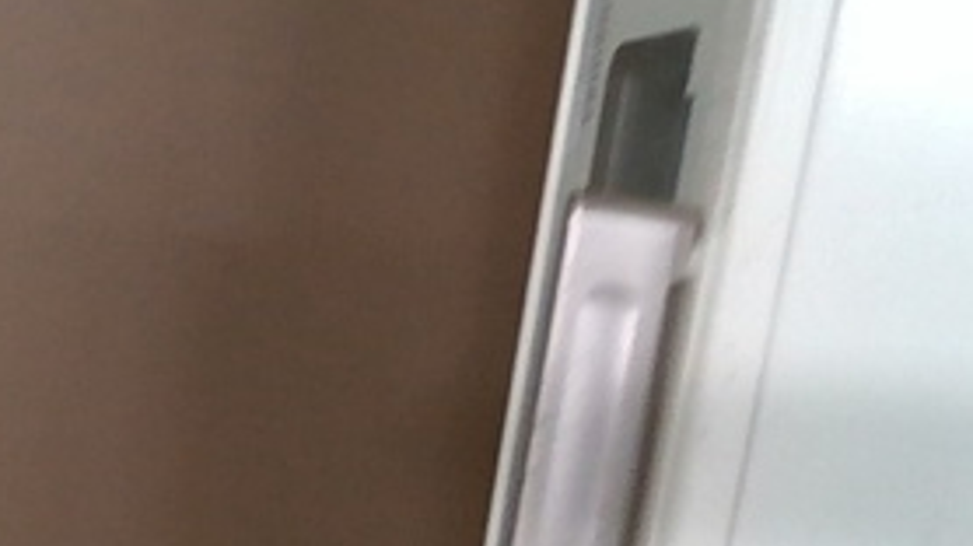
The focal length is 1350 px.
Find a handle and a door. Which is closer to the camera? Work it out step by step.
Handle: at (586, 491), depth ≈ 28.9 cm
Door: at (642, 131), depth ≈ 33.6 cm
Depths: 28.9 < 33.6
Closer: handle
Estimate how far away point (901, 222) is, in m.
0.26
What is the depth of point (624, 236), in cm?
27.9
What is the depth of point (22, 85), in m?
0.44
